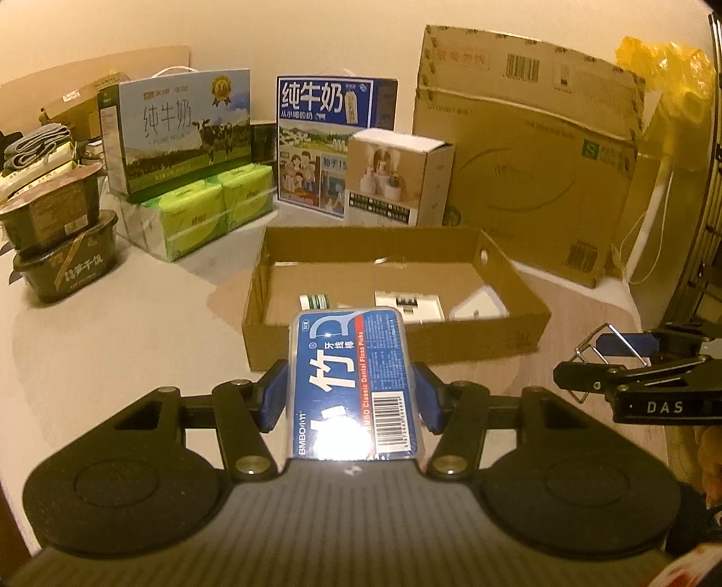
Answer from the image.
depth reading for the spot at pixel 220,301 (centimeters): 42
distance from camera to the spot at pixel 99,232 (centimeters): 41
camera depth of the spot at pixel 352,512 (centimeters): 5
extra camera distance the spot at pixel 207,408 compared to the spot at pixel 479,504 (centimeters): 4
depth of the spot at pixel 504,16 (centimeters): 75
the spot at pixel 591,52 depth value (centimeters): 66
